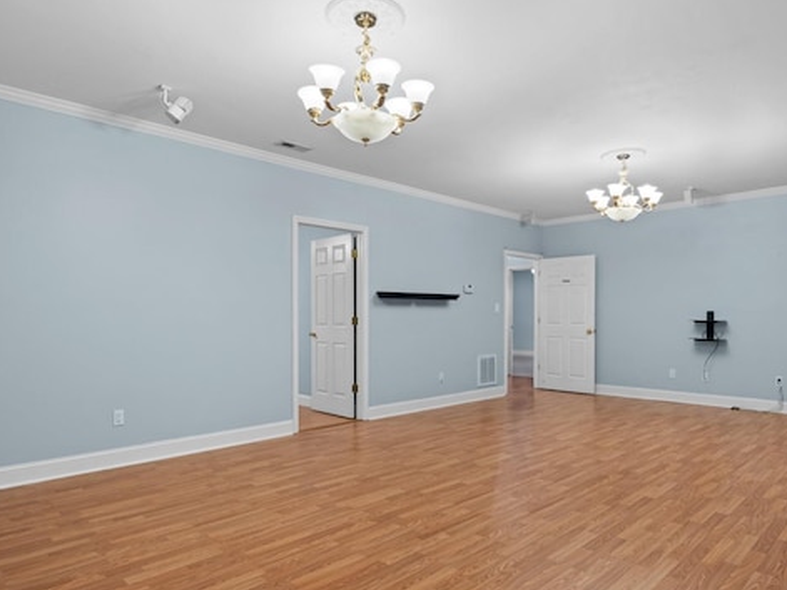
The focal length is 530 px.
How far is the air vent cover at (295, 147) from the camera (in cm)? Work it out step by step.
Edges: (275, 142), (310, 150)
Actual span ~ 35.1 cm
Span in pixels = sqrt((310 - 275)**2 + (150 - 142)**2) = 36 px
Distance from the camera = focal length * actual span / span in pixels = 530 * 35.1 / 36 = 516.8 cm
